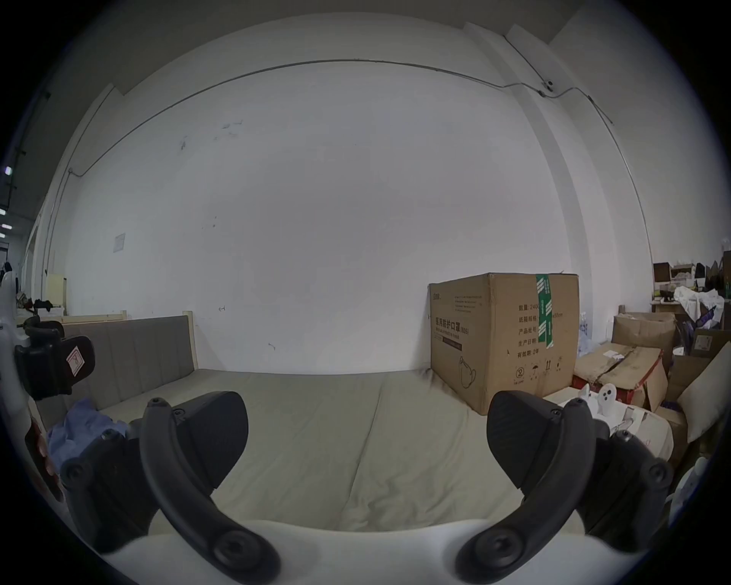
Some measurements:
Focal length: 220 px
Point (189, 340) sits 107.1 cm from the camera.
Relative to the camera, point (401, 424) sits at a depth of 62.4 cm.
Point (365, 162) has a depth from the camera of 124.3 cm.
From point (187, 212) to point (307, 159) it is 96.7 cm.
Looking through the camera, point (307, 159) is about 122.5 cm away.
